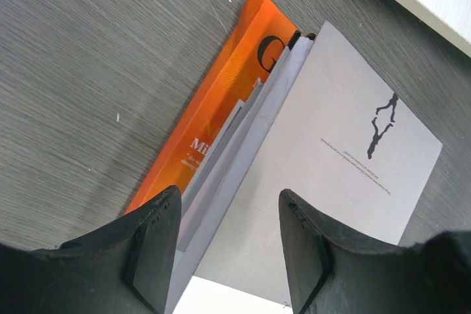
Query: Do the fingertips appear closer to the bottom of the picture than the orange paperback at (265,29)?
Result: yes
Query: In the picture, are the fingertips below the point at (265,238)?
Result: no
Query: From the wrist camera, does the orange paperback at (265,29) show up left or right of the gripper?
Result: right
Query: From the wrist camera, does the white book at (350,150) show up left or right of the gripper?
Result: right
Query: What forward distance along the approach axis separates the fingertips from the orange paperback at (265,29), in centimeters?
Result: 16.2 cm
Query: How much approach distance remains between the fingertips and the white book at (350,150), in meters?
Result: 0.057 m
